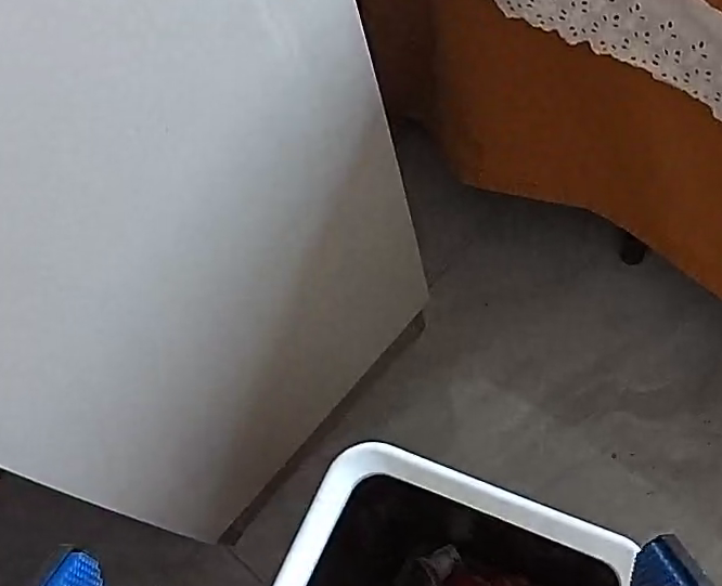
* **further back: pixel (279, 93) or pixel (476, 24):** pixel (476, 24)
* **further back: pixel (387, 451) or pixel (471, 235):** pixel (471, 235)
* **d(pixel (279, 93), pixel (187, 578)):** 55.2 centimeters
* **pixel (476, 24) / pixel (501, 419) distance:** 40.1 centimeters
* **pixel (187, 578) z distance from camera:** 67.4 centimeters
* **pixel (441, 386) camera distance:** 71.4 centimeters
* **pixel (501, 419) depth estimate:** 68.4 centimeters
